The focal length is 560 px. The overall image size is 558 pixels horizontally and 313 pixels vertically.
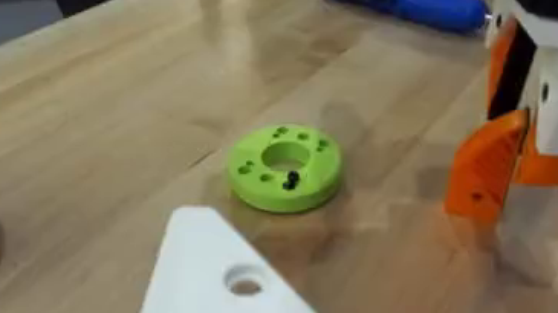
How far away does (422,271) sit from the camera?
36.5 cm

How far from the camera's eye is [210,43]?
626mm

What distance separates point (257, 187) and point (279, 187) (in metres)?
0.016

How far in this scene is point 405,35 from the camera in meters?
0.631

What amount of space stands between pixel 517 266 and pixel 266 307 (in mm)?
311

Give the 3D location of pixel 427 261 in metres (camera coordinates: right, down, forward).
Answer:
(0.101, 0.071, 0.372)

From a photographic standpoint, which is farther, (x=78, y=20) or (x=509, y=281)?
(x=78, y=20)

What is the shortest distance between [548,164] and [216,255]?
25.0 centimetres

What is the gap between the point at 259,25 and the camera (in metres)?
0.659

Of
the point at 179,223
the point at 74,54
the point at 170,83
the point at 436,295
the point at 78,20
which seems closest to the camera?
the point at 179,223

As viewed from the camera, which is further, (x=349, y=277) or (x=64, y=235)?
(x=64, y=235)

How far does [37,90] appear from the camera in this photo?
1.820 ft

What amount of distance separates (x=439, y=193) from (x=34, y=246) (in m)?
0.294

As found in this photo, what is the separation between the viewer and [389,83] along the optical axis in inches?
21.68

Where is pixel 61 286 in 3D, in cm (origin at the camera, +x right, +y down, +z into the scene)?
(-13.8, 8.3, 36.7)

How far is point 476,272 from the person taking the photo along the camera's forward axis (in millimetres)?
363

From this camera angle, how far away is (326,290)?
1.166 feet

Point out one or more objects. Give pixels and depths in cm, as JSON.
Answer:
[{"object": "screwdriver", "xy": [410, 0], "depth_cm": 63.2}]
